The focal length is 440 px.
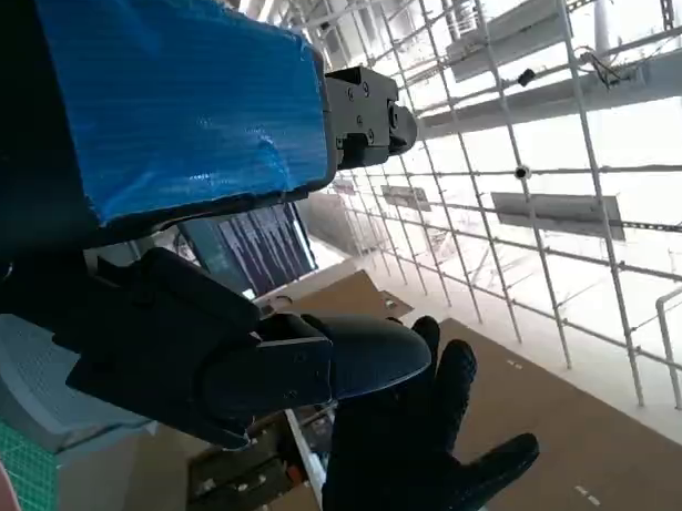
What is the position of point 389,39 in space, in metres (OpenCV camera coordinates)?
(0.401, -1.778, 3.575)

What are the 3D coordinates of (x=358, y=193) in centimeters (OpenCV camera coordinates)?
(21.8, -76.8, 540.1)

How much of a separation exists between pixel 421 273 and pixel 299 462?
2.61 meters

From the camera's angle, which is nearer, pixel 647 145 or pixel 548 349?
pixel 647 145

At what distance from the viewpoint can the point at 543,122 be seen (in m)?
2.59

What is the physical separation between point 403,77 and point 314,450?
2.93 metres

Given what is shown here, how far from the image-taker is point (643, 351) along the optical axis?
258.1cm

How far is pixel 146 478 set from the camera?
7.232 ft

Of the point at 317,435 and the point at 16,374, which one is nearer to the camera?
the point at 16,374

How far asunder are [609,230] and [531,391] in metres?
1.01

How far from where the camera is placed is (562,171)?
2566 mm

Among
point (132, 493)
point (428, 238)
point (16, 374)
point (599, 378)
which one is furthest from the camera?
point (428, 238)

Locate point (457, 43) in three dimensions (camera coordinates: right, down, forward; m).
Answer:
(0.792, -1.441, 2.961)

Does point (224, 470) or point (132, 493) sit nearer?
point (132, 493)

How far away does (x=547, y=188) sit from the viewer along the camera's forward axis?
2.78 m

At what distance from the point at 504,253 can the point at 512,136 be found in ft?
3.32

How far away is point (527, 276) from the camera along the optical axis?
331.0 centimetres

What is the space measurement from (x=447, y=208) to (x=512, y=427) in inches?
81.76

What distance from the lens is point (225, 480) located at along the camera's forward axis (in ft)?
8.84

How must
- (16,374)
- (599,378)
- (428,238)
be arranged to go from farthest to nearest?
1. (428,238)
2. (599,378)
3. (16,374)

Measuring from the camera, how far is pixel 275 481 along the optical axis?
2558 mm

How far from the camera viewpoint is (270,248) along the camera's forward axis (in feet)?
4.49

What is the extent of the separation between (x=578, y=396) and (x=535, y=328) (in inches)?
44.23
